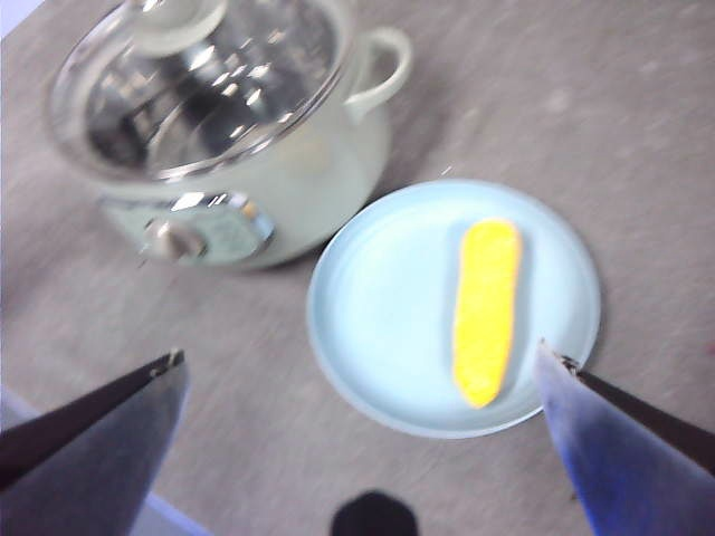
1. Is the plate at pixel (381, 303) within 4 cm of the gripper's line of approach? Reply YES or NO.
NO
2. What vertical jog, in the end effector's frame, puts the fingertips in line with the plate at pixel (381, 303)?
93 mm down
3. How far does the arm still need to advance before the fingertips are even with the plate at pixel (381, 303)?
232 mm
